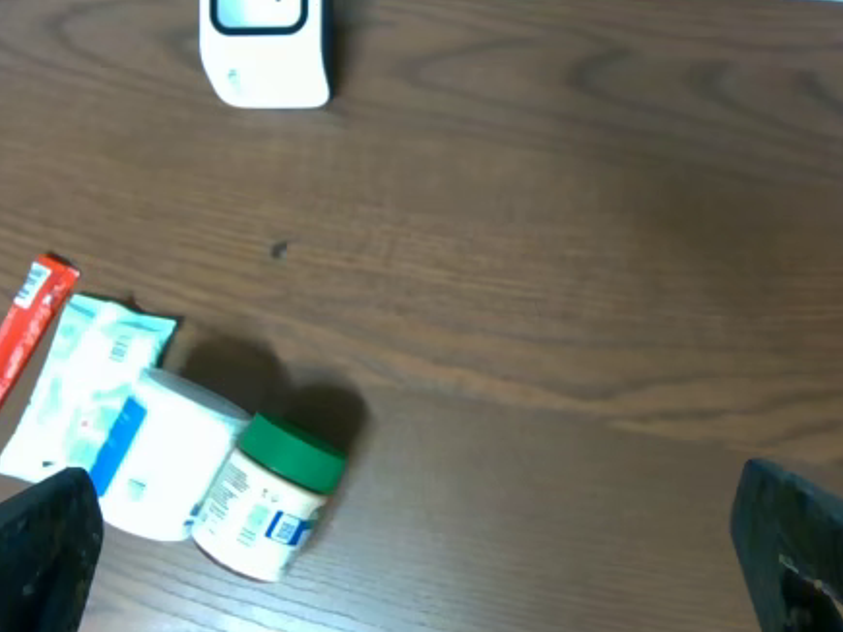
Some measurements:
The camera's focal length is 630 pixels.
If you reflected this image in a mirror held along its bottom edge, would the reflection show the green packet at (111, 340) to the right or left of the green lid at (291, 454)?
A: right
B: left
B

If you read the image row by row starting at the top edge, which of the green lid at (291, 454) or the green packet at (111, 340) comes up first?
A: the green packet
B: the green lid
A

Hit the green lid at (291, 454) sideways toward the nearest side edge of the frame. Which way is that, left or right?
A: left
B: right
A

